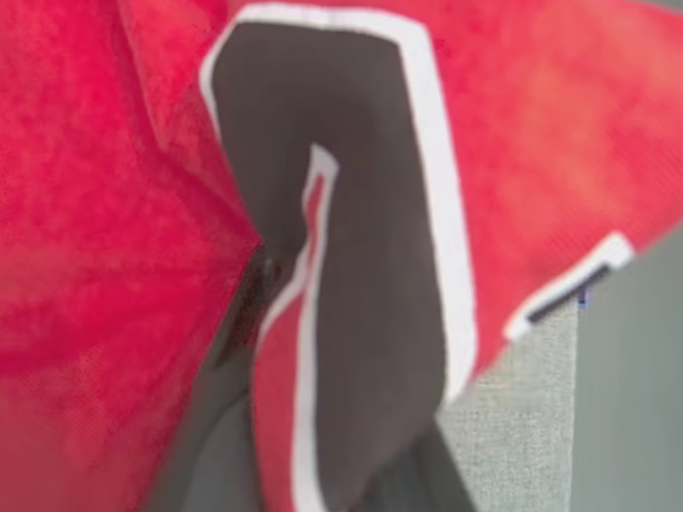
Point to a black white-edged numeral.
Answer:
[351,228]

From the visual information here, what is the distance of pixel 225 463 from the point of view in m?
0.068

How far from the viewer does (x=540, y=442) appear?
11.33 inches

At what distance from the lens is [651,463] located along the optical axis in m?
1.010

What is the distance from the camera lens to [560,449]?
28.9 centimetres

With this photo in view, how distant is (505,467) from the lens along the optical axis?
0.916 ft
